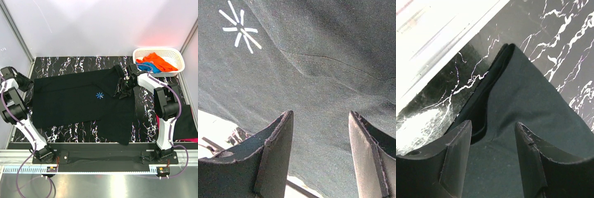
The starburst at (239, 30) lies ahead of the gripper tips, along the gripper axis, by 9 centimeters.
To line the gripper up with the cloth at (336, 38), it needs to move 1 centimeter to the right.
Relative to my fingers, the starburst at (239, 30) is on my left.
